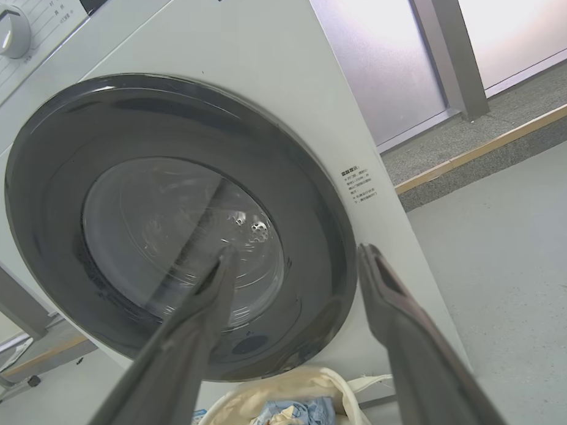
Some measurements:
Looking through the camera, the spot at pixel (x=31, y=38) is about 33.5 centimetres away.
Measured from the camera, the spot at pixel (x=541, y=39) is 105.7 centimetres away.
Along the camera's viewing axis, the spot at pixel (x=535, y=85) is 107.5 centimetres out.
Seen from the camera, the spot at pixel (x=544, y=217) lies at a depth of 73.6 centimetres.
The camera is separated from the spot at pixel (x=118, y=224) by 46.4 centimetres.
